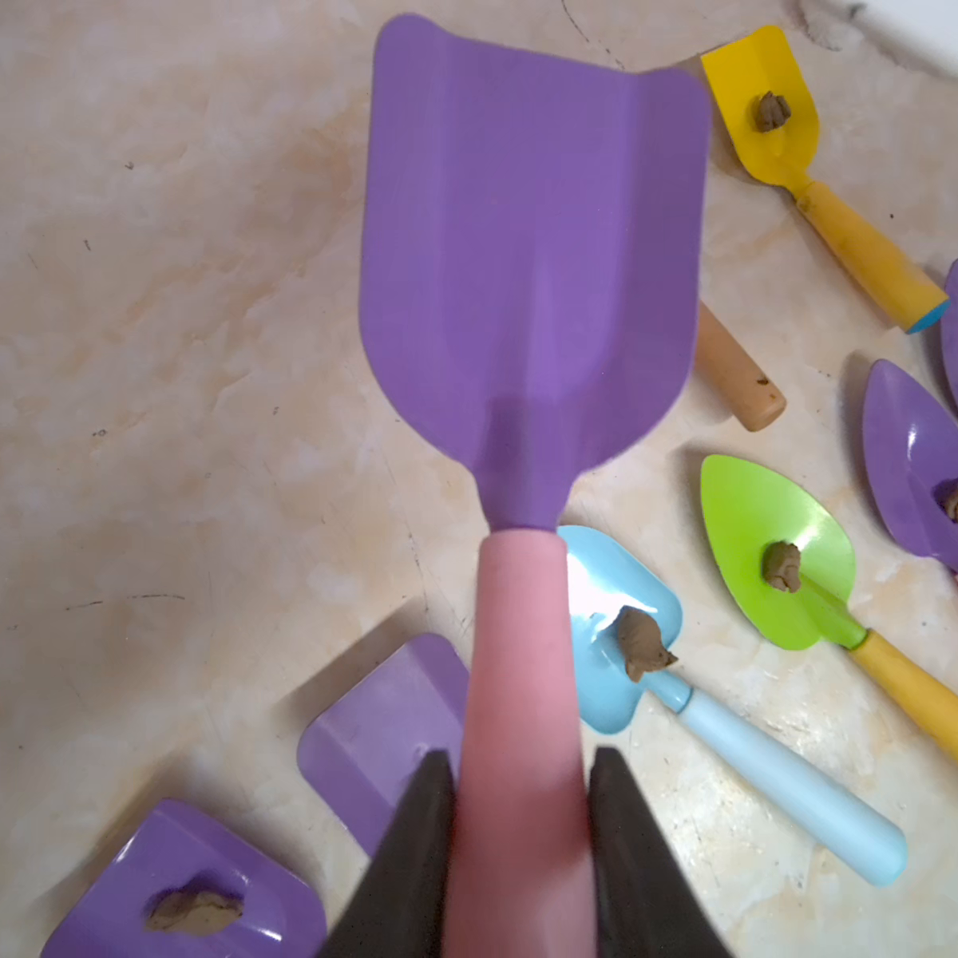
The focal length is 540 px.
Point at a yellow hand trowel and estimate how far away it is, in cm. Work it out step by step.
Pixel: (758, 85)
Edge pixels: (729, 44), (907, 331)
Apparent span = √((907 − 729)² + (331 − 44)²) = 338 px
True span ≈ 19.8 cm
Distance = focal length × true span ÷ apparent span = 540 × 19.8 ÷ 338 = 31.6 cm
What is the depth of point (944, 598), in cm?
28.9
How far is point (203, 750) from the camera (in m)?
0.228
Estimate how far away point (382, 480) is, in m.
0.264
